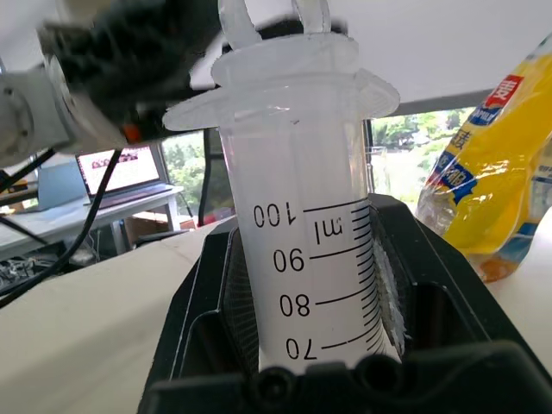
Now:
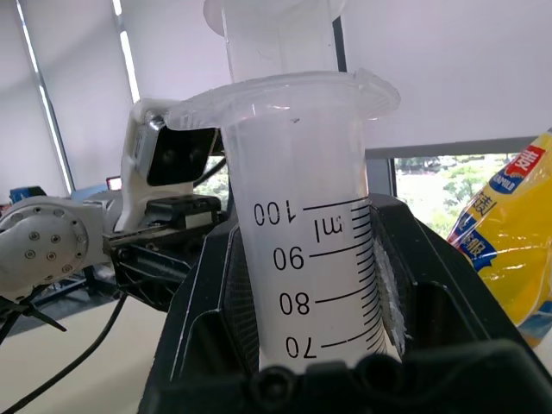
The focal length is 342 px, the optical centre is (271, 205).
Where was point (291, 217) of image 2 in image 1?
moved
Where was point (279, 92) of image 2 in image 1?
moved
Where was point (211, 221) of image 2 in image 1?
hidden
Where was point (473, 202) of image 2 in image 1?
[453, 141]
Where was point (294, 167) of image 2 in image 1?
moved
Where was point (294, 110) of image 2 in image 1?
moved
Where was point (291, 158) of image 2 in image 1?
moved
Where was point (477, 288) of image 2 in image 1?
on the gripper
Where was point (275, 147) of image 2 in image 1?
moved
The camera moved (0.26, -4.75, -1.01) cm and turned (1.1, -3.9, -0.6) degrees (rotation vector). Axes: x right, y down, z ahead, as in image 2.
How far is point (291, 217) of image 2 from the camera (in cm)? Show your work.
Same point in image 1: it moved, so can't triangulate
Depth ≈ 7.3 cm
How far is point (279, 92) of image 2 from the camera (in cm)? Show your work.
Same point in image 1: it moved, so can't triangulate
Depth ≈ 7.2 cm
